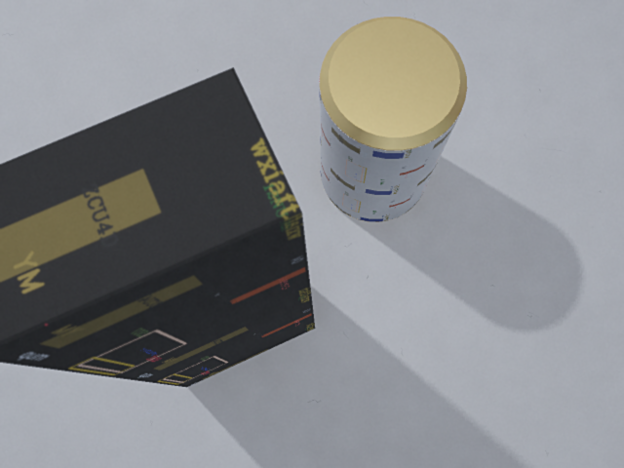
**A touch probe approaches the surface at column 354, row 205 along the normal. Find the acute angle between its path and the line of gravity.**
90 deg

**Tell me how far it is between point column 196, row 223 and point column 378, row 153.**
15 centimetres

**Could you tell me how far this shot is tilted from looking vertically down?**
15 deg

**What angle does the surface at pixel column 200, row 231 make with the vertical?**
90 deg

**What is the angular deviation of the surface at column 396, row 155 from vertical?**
0 deg

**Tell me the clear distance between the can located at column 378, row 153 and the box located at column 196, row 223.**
5 centimetres

